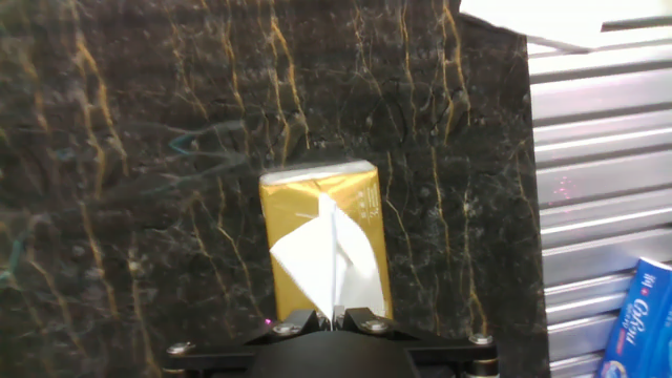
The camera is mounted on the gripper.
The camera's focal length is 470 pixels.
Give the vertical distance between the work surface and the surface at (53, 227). 0.0 inches
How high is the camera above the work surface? 15.8 inches
